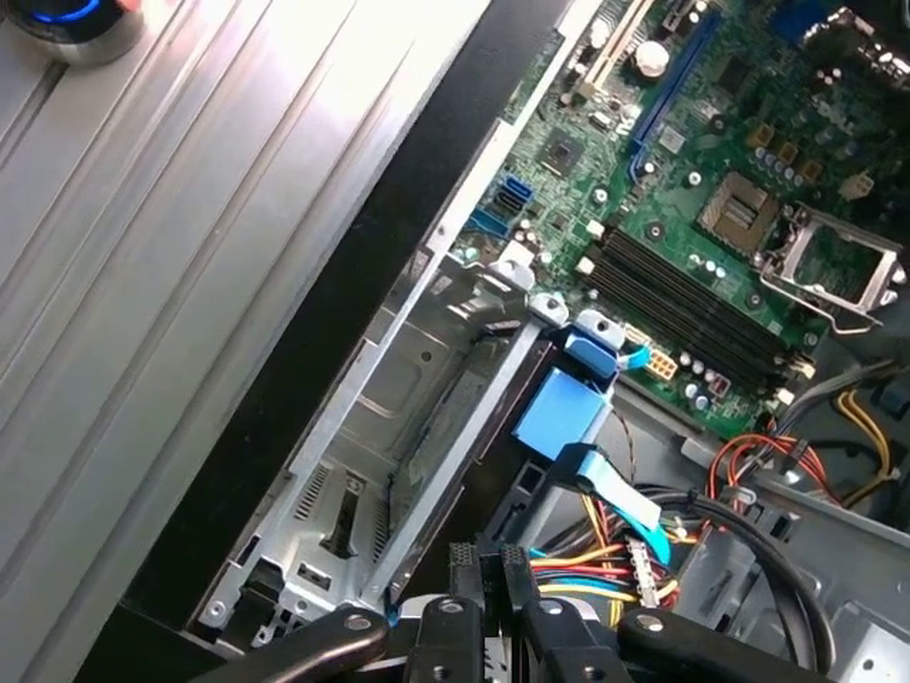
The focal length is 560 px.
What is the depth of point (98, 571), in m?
0.32
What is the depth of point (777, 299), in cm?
33.7
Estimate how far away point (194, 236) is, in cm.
31.9
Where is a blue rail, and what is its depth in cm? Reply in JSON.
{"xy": [563, 413], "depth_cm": 18.1}
